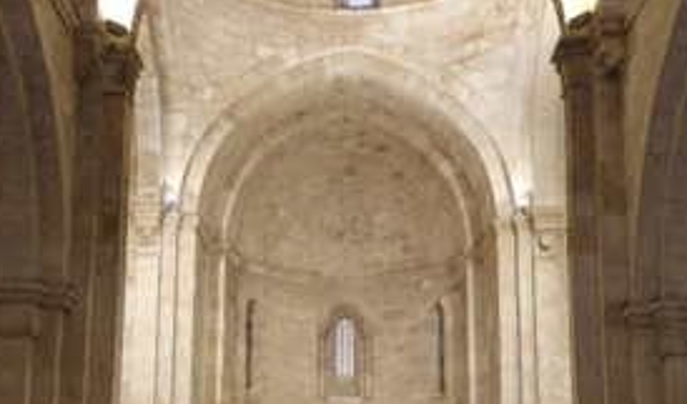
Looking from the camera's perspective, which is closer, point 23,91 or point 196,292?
point 23,91

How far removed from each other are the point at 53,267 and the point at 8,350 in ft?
3.89

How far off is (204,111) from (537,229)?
7.05 m

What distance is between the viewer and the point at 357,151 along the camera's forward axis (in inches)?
1171

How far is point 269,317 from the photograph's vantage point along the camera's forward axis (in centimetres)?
2964

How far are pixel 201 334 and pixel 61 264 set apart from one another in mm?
11651

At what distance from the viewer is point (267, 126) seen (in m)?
27.6

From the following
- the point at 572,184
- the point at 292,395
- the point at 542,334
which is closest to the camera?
the point at 572,184

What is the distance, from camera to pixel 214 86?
1020 inches

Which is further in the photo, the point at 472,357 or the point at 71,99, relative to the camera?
the point at 472,357

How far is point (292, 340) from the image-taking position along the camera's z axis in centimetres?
2976

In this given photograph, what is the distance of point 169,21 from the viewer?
25341 mm

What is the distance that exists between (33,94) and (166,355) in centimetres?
1111

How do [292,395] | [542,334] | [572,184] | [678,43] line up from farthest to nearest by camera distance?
1. [292,395]
2. [542,334]
3. [572,184]
4. [678,43]

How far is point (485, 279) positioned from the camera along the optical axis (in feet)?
88.2

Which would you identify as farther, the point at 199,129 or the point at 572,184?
the point at 199,129

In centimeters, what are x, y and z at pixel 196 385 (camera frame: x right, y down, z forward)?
(-299, 373, 2597)

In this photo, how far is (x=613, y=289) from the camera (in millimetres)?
15260

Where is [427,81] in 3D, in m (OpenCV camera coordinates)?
(1.69, -2.42, 25.98)

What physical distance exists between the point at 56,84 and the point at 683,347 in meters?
7.79

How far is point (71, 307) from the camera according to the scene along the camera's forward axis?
589 inches

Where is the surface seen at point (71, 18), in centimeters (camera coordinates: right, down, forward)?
(-333, -224, 1569)

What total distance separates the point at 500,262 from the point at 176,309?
643 cm
